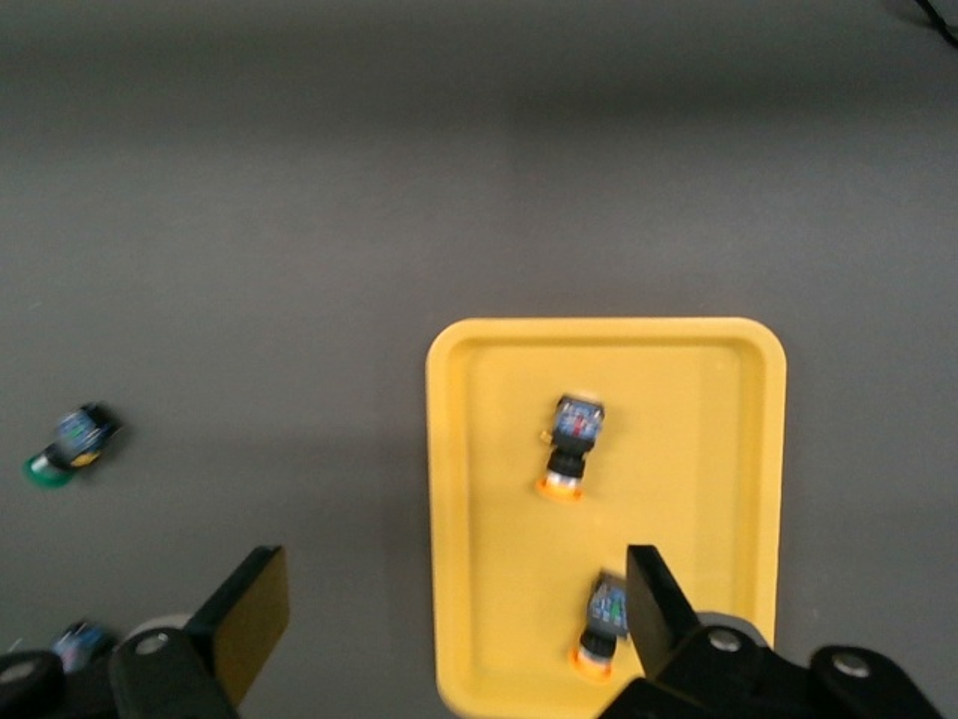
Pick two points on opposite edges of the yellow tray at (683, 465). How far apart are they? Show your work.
True span ~ 26.8 cm
Edges: (431, 519), (778, 517)
Span in the image = sqrt((778 - 431)**2 + (519 - 517)**2) = 347 px
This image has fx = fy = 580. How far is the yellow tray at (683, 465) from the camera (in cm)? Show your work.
Depth = focal length * true span / span in the image = 580 * 26.8 / 347 = 44.8 cm
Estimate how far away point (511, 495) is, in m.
0.483
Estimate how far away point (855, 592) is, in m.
0.456
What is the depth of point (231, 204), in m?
0.491
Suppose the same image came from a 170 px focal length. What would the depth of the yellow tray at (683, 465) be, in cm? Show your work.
Depth = focal length * true span / span in the image = 170 * 26.8 / 347 = 13.1 cm
